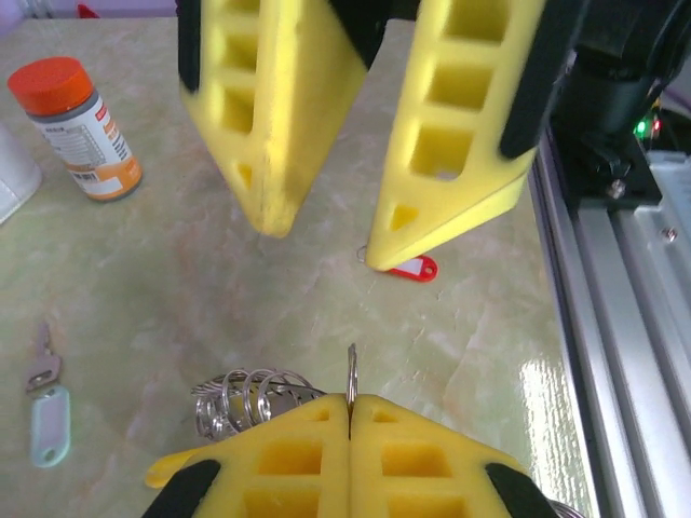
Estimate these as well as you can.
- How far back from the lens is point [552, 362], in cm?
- Depth: 26.0 centimetres.
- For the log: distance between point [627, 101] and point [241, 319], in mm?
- That's roughly 337 millimetres.
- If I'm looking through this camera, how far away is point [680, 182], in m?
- That's 0.345 metres.
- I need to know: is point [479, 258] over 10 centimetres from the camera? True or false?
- true
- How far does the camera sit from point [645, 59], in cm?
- About 28.9 centimetres from the camera.
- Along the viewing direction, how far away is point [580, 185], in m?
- Maybe 0.340 metres.
